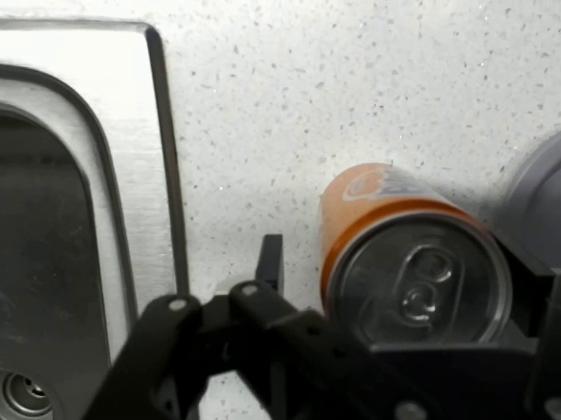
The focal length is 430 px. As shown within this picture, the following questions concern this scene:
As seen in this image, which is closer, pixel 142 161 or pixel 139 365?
pixel 139 365

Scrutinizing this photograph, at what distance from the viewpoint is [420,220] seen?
13.0cm

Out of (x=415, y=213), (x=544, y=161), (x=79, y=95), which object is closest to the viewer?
(x=415, y=213)

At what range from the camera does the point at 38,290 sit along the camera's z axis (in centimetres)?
39.1

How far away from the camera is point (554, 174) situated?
208 millimetres

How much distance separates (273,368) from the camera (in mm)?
101

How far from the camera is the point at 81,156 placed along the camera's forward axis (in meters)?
0.227

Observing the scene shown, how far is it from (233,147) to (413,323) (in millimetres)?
127

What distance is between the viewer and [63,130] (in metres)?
0.226

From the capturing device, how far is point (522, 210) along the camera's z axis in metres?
0.198

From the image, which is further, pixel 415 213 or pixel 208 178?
pixel 208 178

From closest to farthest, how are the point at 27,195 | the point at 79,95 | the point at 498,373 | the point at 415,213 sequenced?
the point at 498,373 < the point at 415,213 < the point at 79,95 < the point at 27,195

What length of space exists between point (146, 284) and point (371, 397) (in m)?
0.188

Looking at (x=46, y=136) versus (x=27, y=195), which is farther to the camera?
(x=27, y=195)

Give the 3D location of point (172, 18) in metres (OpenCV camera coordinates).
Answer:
(-0.052, -0.092, 0.208)

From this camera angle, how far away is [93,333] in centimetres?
39.6

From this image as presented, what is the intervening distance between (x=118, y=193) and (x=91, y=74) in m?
0.060

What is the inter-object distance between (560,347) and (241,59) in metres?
0.179

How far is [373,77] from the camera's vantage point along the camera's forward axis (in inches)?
8.14

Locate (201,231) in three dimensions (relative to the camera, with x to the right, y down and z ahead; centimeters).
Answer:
(-4.2, 1.2, 23.1)

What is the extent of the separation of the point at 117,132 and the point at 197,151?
4.1 centimetres

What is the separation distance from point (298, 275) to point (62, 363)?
0.296 meters

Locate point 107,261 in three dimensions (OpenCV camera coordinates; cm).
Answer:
(-9.4, 2.8, 24.0)
